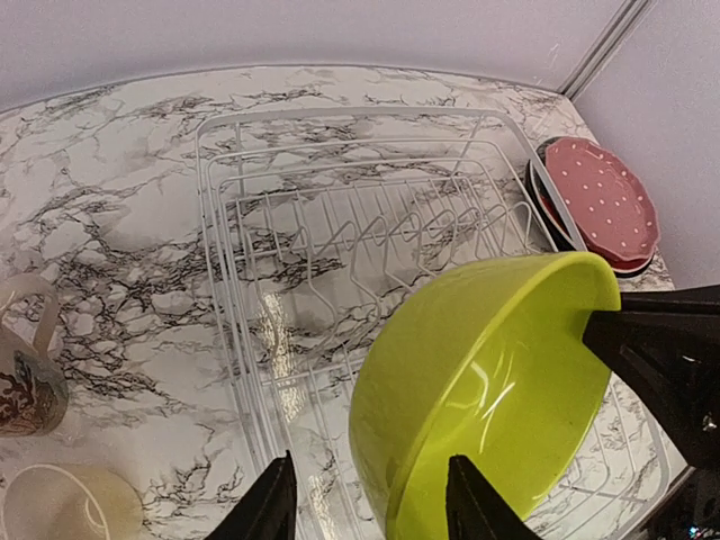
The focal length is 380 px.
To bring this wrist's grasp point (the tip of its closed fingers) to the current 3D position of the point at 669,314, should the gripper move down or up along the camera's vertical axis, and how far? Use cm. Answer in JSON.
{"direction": "up", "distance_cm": 4.0}

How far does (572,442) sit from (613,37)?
76.8cm

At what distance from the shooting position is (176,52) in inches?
16.24

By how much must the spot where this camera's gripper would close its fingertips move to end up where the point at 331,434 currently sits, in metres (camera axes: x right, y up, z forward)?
(-0.031, -0.077, 0.203)

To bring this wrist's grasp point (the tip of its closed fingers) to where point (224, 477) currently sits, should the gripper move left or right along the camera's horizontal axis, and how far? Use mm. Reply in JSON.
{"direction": "left", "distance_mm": 114}

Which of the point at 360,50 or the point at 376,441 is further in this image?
the point at 360,50

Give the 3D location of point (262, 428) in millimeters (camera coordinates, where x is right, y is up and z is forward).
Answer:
(-85, -122, 284)

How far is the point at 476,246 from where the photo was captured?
0.41 m

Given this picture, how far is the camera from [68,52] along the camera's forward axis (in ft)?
1.10

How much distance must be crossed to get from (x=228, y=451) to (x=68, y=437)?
147 millimetres

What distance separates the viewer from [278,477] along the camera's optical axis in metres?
0.08

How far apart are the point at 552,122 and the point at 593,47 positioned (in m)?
0.21

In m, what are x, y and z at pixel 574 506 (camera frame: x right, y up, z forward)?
(0.219, -0.243, 0.311)

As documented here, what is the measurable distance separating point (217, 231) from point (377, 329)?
17.8cm

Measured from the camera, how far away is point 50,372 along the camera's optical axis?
22.2cm

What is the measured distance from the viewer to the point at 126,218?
0.33 metres

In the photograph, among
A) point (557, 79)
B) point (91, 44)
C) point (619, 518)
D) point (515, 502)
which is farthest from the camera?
point (557, 79)

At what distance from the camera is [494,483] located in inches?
5.38

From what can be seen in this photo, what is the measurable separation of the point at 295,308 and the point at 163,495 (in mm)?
200

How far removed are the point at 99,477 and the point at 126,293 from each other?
169 millimetres

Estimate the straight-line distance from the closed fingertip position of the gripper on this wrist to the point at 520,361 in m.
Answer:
0.09

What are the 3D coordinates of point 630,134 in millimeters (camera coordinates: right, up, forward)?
(507, 276, 575)

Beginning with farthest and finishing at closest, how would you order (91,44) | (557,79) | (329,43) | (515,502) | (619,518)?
(557,79) → (329,43) → (91,44) → (619,518) → (515,502)

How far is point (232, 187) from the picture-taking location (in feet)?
1.22

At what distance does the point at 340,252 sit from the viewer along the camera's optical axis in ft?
1.21

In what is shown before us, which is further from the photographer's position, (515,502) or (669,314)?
(515,502)

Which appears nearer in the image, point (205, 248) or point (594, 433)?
point (205, 248)
